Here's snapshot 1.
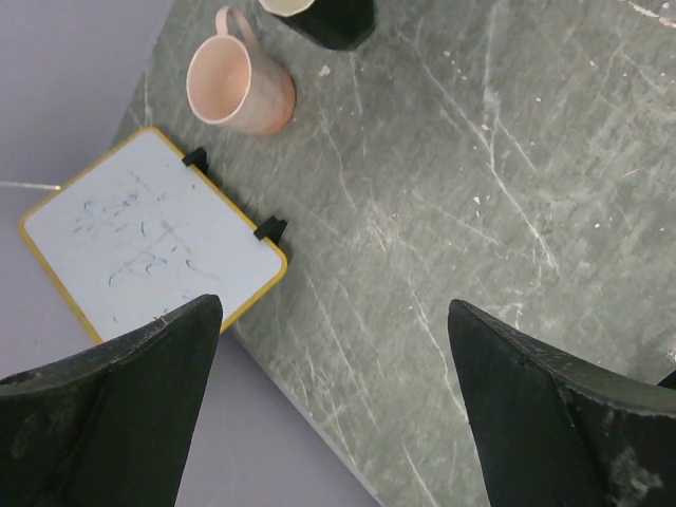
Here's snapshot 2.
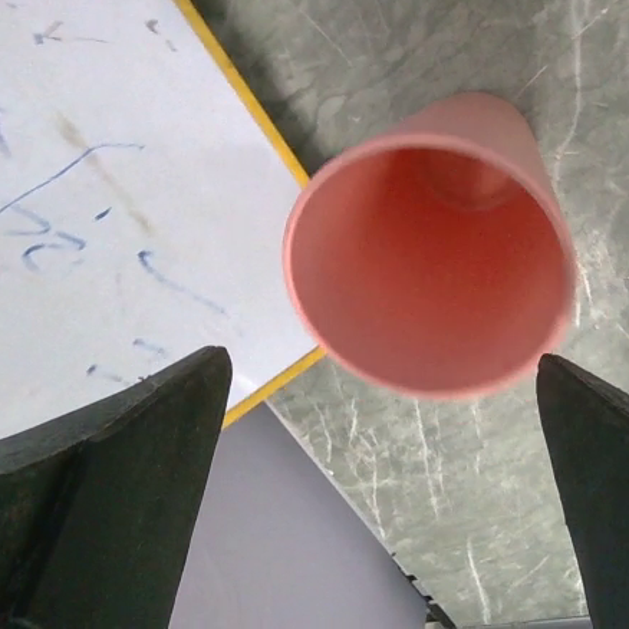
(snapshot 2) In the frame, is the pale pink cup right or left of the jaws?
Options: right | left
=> right
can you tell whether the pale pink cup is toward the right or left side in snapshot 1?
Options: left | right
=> left
